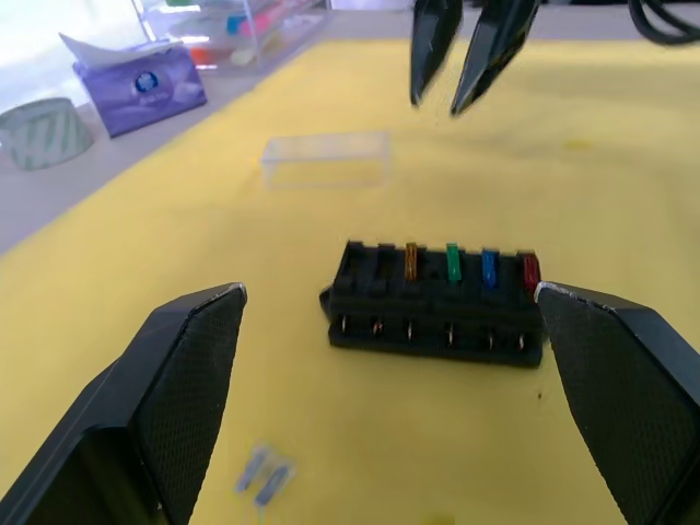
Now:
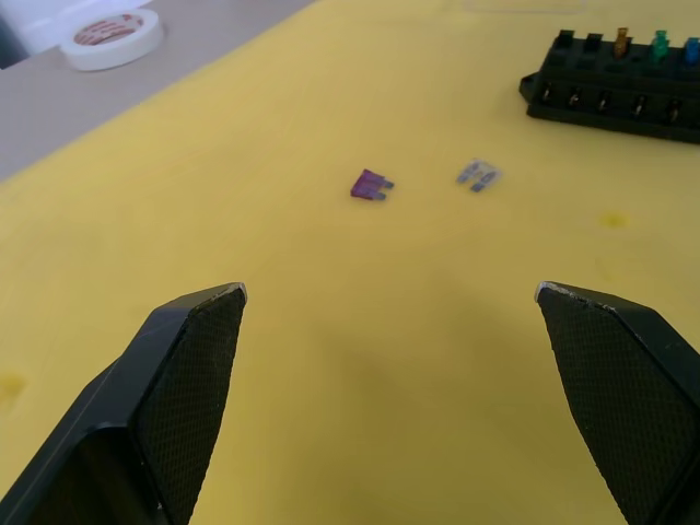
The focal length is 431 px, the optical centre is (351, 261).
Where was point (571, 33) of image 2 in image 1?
[359, 244]
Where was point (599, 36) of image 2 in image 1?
[391, 246]
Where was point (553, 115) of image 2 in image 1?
[359, 345]
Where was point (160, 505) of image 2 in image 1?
on the gripper
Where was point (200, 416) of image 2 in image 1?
on the gripper
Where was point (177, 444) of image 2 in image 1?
on the gripper
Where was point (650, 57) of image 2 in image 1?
[447, 276]
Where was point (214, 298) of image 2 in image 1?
on the gripper
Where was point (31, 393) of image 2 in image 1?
out of view
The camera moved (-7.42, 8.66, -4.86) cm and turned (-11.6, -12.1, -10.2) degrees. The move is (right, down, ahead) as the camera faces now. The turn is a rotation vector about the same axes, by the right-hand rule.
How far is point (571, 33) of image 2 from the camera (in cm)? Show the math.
In image 1: (359, 244)
Lens distortion: small
Without the rotation = (359, 244) rotated by (11.6, 12.1, 10.2) degrees = (464, 163)
Shift in y = 163 − 33 = 130 px
Pixels from centre = 163 − 261 = -98 px
Depth = (focal length × move down − pixels from centre × move ahead) / shift = (431 × 8.66 − (-98) × (-4.86)) / 130 = (3732.46 − 476.28) / 130 = 3256.18 / 130 = 25.0 cm
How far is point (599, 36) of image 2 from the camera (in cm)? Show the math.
In image 1: (391, 246)
Lens distortion: small
Without the rotation = (391, 246) rotated by (11.6, 12.1, 10.2) degrees = (499, 171)
Shift in y = 171 − 36 = 135 px
Pixels from centre = 171 − 261 = -90 px
Depth = (focal length × move down − pixels from centre × move ahead) / shift = (431 × 8.66 − (-90) × (-4.86)) / 135 = (3732.46 − 437.4) / 135 = 3295.06 / 135 = 24.4 cm
